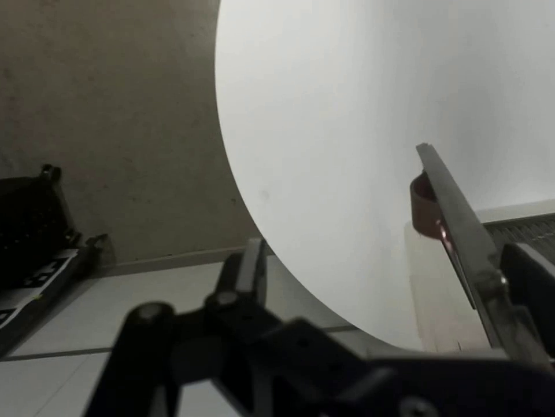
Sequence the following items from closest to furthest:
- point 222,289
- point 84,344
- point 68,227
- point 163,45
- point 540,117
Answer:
point 222,289, point 540,117, point 84,344, point 163,45, point 68,227

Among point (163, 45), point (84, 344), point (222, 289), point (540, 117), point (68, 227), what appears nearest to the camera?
point (222, 289)

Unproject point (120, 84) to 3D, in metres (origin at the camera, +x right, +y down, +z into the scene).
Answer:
(-0.568, -0.449, 1.577)

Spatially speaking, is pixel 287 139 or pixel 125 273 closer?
pixel 287 139

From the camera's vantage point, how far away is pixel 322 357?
87 millimetres

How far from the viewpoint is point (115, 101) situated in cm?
160.3

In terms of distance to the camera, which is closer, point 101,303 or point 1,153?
point 101,303

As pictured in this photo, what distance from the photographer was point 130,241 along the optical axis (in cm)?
177.6

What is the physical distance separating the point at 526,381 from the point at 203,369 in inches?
3.05

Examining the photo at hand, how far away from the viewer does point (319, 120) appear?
635mm

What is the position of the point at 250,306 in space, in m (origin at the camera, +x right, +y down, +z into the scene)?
(-0.007, 0.026, 0.113)

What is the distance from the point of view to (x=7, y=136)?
1.76 metres

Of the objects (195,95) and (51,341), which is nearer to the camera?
(51,341)

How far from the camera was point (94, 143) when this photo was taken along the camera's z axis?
66.19 inches

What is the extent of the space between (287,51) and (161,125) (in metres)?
1.08

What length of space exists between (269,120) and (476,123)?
0.987 ft

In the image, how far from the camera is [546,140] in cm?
57.8

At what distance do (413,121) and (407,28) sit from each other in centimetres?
12.7

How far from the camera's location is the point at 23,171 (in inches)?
71.01

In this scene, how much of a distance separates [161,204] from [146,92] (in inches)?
16.56

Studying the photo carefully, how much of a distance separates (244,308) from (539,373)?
2.75 inches

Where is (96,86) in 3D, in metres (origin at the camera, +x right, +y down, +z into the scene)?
(-0.662, -0.450, 1.602)

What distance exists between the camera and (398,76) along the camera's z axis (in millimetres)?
589
